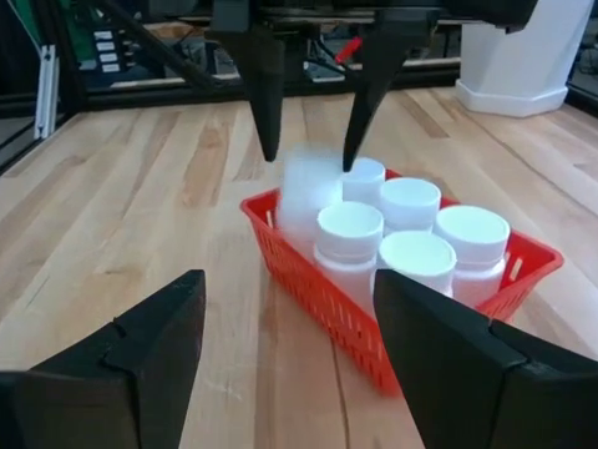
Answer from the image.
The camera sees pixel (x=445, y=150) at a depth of 46.4 centimetres.
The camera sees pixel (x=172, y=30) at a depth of 147.0 centimetres.
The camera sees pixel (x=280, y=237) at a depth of 24.0 centimetres.
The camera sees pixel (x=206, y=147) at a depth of 49.8 centimetres.
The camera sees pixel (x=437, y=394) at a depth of 8.1 centimetres.
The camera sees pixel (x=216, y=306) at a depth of 27.1 centimetres.
